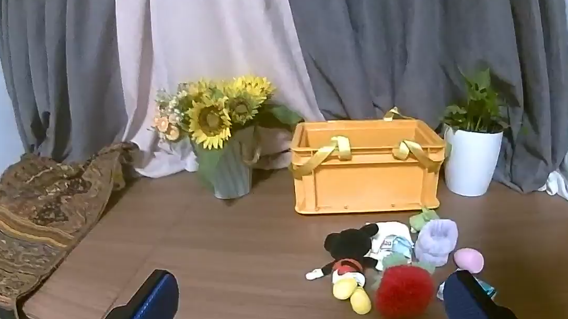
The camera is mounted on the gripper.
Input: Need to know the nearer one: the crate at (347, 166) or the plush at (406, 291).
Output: The plush
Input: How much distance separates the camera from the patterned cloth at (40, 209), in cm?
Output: Around 62.1 cm
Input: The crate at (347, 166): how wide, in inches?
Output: Around 11.1 in
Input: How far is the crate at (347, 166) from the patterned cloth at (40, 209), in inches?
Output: Around 31.0 in
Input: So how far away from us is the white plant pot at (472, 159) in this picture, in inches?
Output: Around 24.4 in
